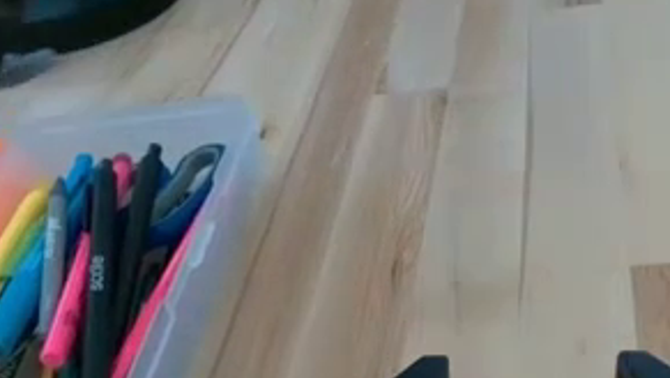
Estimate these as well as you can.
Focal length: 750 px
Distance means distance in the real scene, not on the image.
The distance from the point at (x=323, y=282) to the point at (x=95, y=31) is 34 cm.
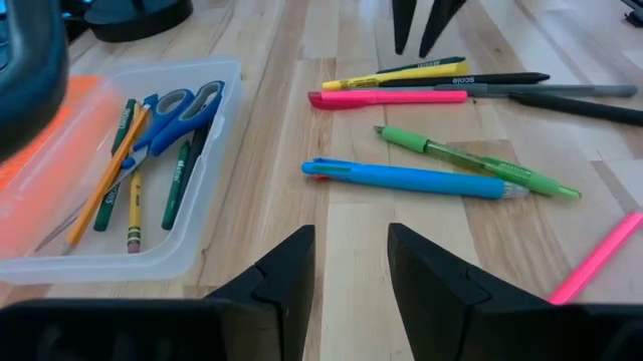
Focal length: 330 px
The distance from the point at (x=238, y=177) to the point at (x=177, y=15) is 37 cm.
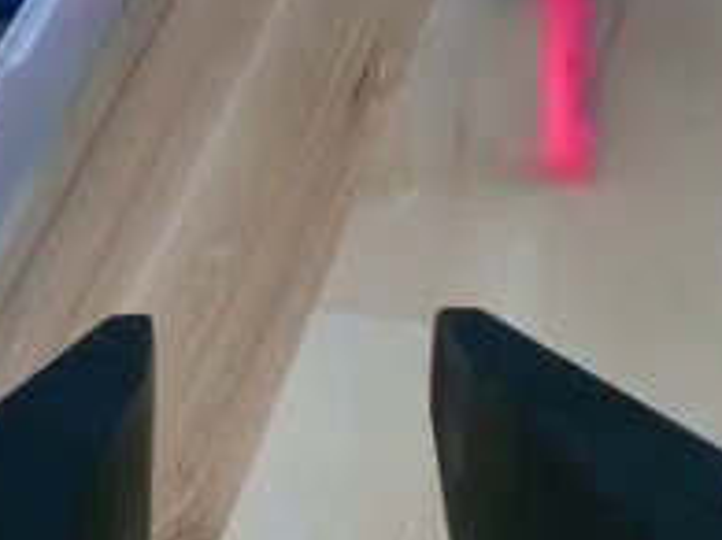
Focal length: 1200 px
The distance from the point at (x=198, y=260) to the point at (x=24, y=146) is 6 cm.
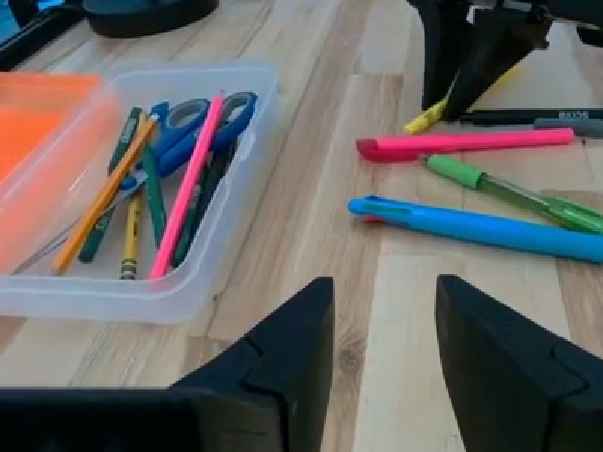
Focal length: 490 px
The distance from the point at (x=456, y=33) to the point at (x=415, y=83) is 5 cm.
